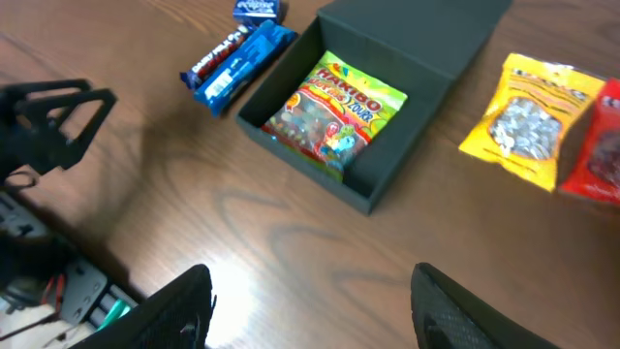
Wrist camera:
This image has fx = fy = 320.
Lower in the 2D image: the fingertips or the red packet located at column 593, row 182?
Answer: the fingertips
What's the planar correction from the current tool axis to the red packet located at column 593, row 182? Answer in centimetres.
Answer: right 32.6cm, down 8.7cm
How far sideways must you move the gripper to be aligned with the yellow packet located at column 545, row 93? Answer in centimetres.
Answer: right 30.1cm
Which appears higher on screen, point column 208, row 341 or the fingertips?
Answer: the fingertips
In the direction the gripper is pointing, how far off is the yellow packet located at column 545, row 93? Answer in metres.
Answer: roughly 0.332m
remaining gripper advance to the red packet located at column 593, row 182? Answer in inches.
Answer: roughly 9.9in
